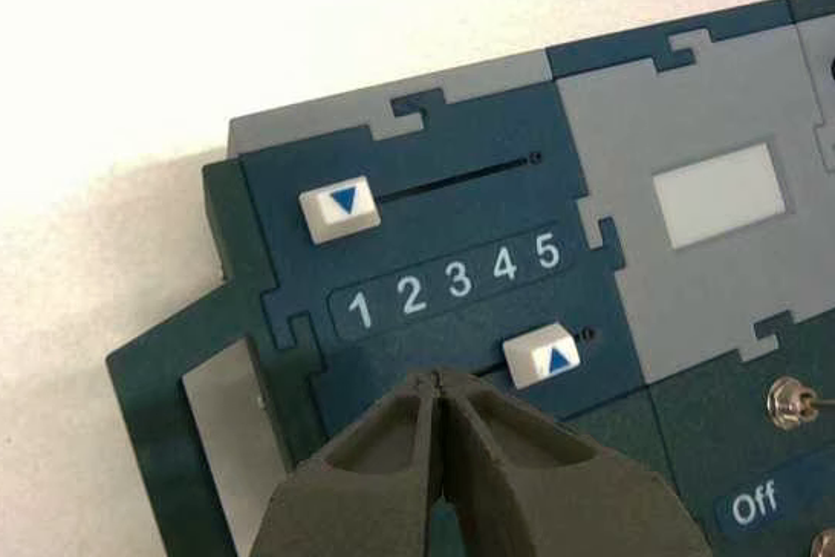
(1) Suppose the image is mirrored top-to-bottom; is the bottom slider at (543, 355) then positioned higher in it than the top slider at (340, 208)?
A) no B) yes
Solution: B)
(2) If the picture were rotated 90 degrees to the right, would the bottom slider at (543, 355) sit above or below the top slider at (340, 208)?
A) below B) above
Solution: A)
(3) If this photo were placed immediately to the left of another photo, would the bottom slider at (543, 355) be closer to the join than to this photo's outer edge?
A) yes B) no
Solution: A)
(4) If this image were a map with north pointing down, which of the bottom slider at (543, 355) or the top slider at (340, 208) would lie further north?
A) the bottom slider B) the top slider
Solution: A)
